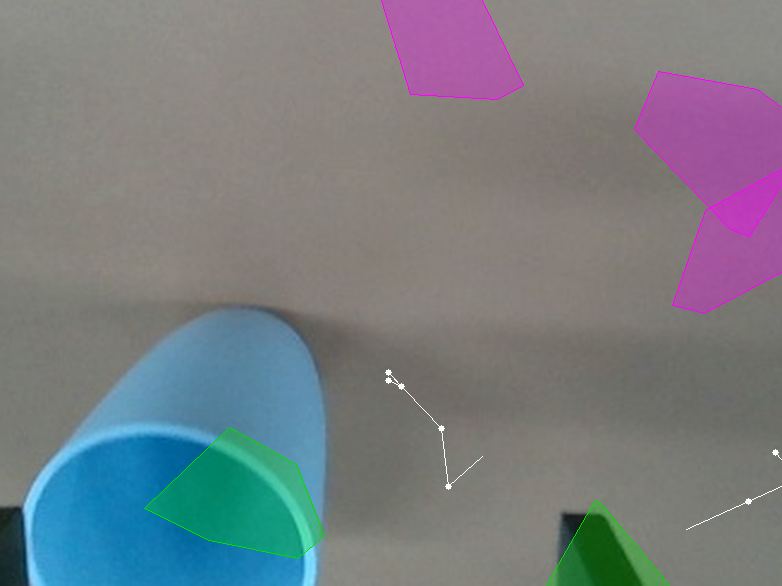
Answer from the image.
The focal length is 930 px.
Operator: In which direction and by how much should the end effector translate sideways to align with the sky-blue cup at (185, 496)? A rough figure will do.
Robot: 0.05 m to the left
